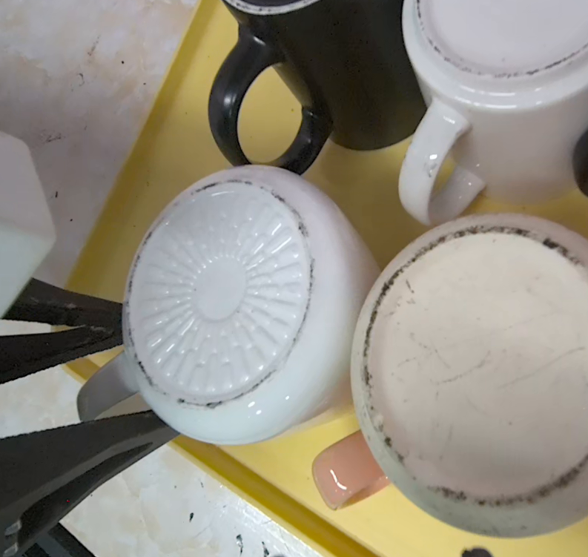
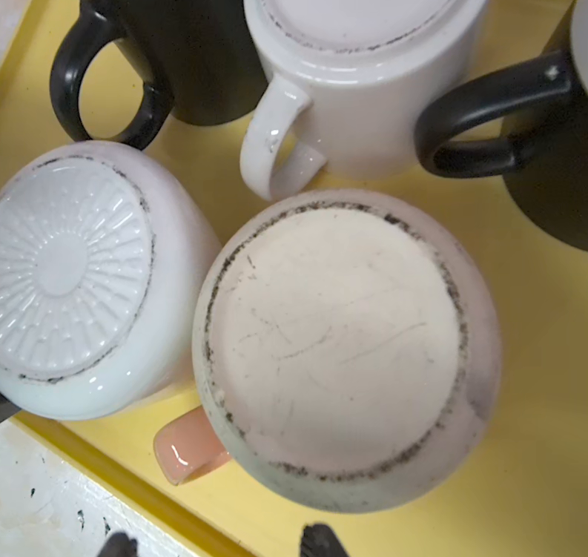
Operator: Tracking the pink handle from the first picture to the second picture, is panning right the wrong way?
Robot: yes
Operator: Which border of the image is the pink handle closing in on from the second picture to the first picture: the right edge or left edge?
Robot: right edge
